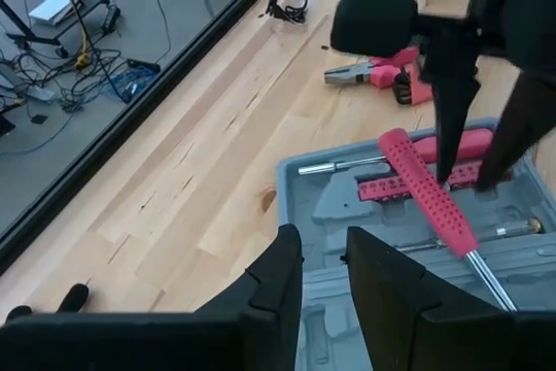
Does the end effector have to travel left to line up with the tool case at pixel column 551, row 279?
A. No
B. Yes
A
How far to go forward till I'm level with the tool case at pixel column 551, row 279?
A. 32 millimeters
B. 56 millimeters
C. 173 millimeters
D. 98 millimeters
D
